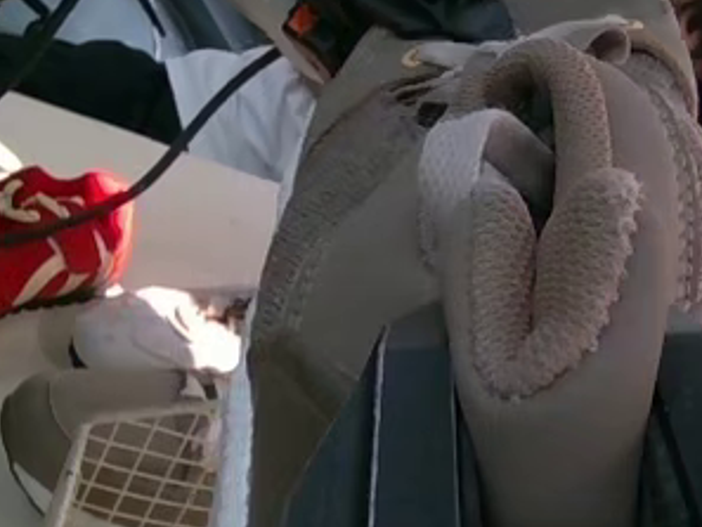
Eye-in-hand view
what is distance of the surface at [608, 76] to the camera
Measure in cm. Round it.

9 centimeters.

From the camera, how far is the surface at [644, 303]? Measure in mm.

69 millimeters.

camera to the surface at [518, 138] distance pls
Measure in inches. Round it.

4 inches.

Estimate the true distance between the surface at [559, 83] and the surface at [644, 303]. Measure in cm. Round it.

3 centimeters.

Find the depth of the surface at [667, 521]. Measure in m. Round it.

0.06 meters.

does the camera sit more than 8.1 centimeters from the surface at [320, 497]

No.

